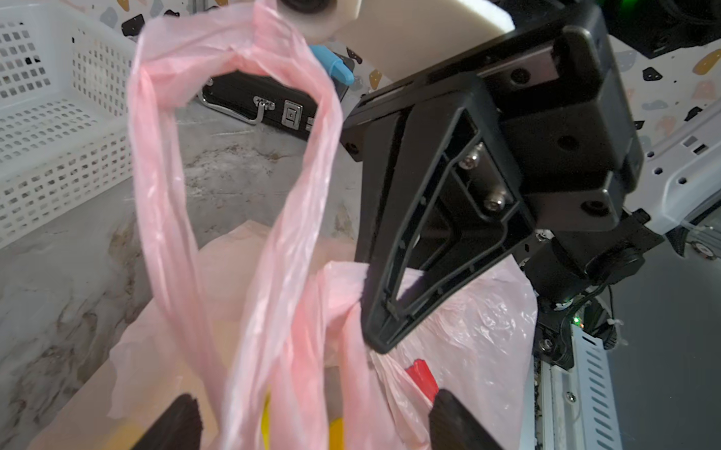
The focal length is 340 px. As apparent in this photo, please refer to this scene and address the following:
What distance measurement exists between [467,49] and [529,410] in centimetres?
37.1

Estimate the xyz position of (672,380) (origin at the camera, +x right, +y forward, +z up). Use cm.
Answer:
(36.6, 46.7, -17.2)

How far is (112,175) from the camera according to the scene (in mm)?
341

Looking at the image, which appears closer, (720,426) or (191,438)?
(191,438)

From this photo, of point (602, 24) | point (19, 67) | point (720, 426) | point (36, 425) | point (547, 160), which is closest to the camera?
point (602, 24)

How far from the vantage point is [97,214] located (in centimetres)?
33.5

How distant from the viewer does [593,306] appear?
1.662 feet

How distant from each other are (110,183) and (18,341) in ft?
0.545

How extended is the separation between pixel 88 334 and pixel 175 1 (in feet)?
2.220

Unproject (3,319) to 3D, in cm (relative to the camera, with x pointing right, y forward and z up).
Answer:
(-29.7, 24.8, -7.3)

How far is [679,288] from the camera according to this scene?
0.602 metres

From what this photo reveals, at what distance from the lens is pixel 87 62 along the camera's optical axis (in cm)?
39.4

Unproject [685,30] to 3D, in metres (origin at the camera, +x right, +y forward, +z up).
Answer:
(0.138, 0.166, 0.079)

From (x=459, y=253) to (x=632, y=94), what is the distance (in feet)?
2.179

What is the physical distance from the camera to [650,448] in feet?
1.297

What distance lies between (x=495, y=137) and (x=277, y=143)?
1.420 feet

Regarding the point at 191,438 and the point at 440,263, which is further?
the point at 440,263

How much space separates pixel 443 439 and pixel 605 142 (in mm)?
95

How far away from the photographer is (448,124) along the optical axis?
0.361ft

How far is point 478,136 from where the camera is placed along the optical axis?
11.5 centimetres

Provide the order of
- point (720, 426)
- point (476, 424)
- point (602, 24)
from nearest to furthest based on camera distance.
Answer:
1. point (476, 424)
2. point (602, 24)
3. point (720, 426)

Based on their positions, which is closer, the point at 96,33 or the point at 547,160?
the point at 547,160

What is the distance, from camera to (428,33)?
0.117 meters
